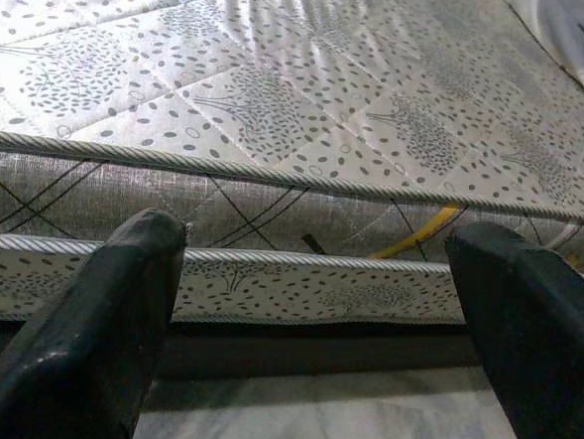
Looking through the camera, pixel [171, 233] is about 3.5 inches away.
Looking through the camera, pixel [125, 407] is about 2.7 inches away.
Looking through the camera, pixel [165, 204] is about 11.2 inches away.
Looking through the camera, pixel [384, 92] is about 16.6 inches away.
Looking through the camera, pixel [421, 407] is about 27.9 inches away.
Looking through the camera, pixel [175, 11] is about 15.4 inches away.
